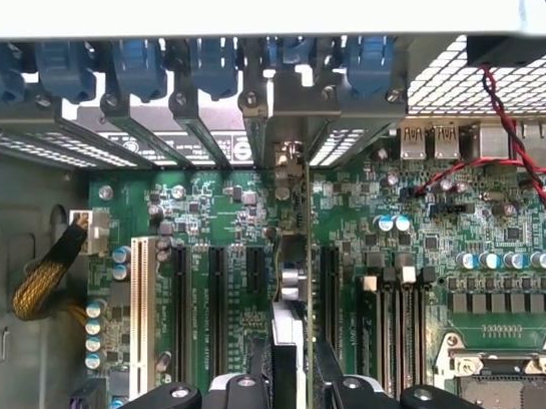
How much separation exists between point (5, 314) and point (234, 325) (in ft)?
0.36

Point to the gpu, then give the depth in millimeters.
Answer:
[292,288], 164 millimeters

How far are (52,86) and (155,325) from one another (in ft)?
0.50

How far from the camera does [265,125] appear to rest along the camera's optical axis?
0.13 m

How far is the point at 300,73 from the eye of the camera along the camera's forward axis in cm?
11.4

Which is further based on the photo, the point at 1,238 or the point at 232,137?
the point at 232,137

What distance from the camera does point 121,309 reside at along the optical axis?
8.52 inches

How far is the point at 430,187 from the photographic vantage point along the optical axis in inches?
8.69

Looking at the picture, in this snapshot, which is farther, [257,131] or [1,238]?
[1,238]

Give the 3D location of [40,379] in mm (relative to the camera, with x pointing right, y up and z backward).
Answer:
(-112, -84, -184)

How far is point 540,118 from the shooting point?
0.630 ft

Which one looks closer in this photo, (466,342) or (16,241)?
(16,241)

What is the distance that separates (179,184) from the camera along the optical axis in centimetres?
22.2

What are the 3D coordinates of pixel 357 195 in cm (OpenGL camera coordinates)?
(4.7, 0.5, -22.4)

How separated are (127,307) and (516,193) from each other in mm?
227

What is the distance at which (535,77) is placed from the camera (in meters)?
0.14

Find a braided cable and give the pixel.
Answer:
[45,278]

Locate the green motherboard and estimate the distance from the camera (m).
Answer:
[209,209], 0.222 m

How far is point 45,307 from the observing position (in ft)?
0.56
